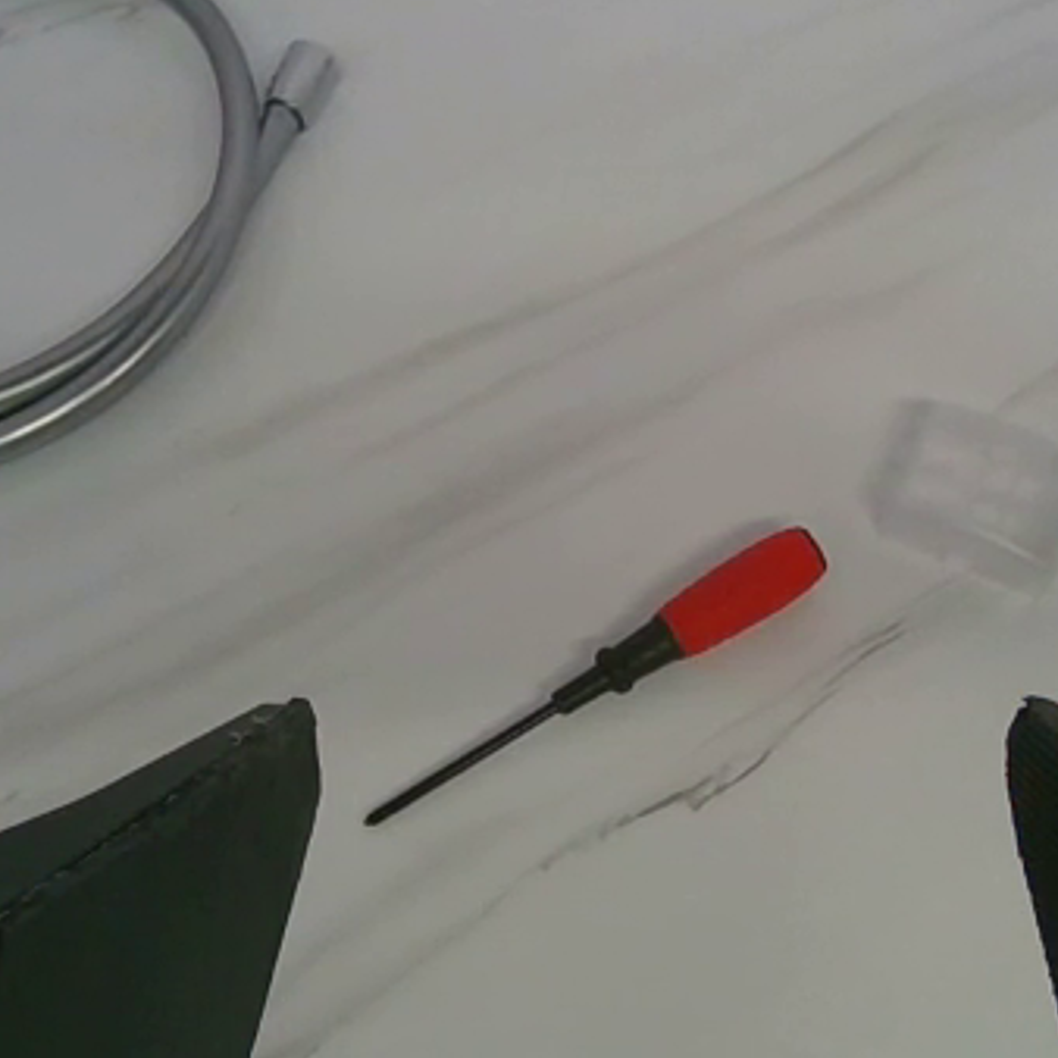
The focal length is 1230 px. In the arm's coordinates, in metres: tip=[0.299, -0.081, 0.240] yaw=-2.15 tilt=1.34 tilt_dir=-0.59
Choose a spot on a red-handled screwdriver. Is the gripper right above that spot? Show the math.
Red-handled screwdriver: at (780, 564)
Going straight down, the gripper lands at: (591, 984)
Error right in the image ≈ 0.058 m
Error up in the image ≈ 0.127 m
Image right, in the arm's axes = (cos(yaw), sin(yaw)) = (cos(-2.15), sin(-2.15)) = (-0.547, -0.837)
Image up, in the arm's axes = (-sin(yaw), cos(yaw)) = (0.837, -0.547)
Move = error right × image right + error up × image up = 0.058 × (-0.547, -0.837) + 0.127 × (0.837, -0.547) = (0.075, -0.118) m
Target = tip + move = (0.299, -0.081) + (0.075, -0.118) = (0.374, -0.199) m
Distance to move = √(0.075² + (-0.118)²) = 0.140 m
Lined up (within 0.02 m)? 0.140 ≥ 0.02, so no
